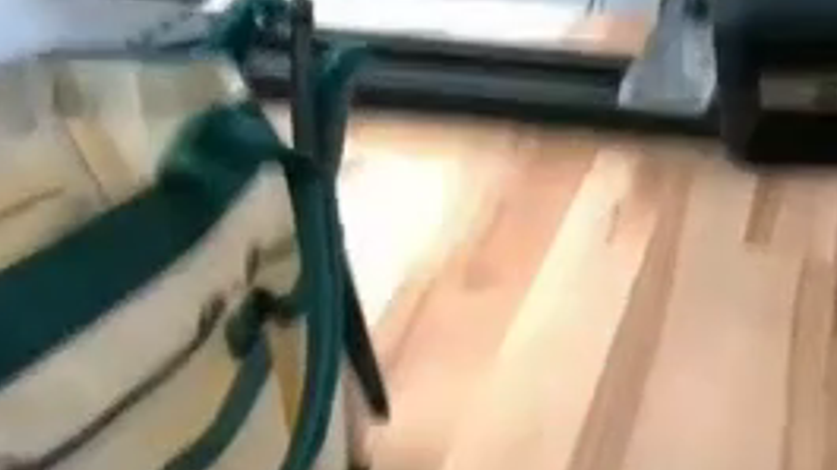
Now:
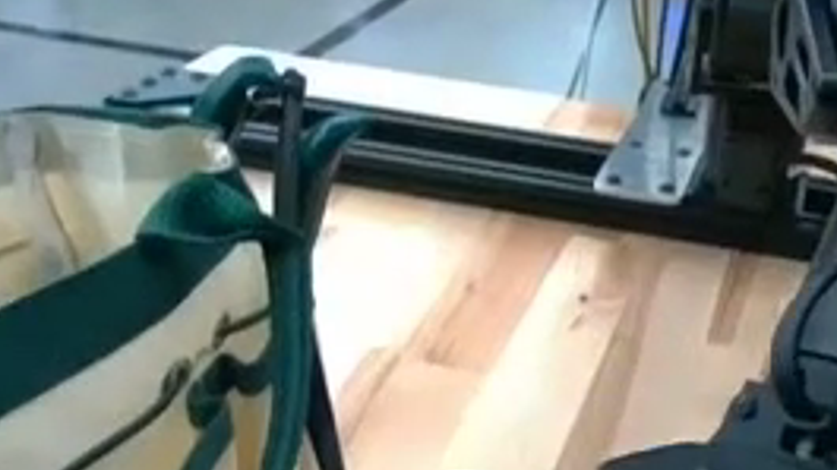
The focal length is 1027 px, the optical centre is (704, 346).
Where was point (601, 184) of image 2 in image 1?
[625, 96]
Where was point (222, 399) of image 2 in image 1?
[259, 330]
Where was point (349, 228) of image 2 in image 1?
[373, 160]
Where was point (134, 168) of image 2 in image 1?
[151, 105]
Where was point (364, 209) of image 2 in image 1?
[387, 139]
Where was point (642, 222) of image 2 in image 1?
[669, 132]
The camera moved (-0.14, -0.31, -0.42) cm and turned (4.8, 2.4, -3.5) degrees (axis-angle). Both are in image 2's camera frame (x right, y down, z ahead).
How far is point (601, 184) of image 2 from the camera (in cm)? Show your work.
In image 1: (625, 96)
Lens distortion: small
Corrected for the turn = (625, 96) rotated by (-4.8, -2.4, 3.5) degrees = (596, 179)
Shift in x = 596 - 601 = -5 px, too small to triangulate
Depth by eye: about 56.5 cm
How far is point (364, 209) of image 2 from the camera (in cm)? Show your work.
In image 1: (387, 139)
Lens distortion: small
Corrected for the turn = (387, 139) rotated by (-4.8, -2.4, 3.5) degrees = (355, 205)
Shift in x = 355 - 364 = -9 px, too small to triangulate
Depth by eye: about 55.8 cm
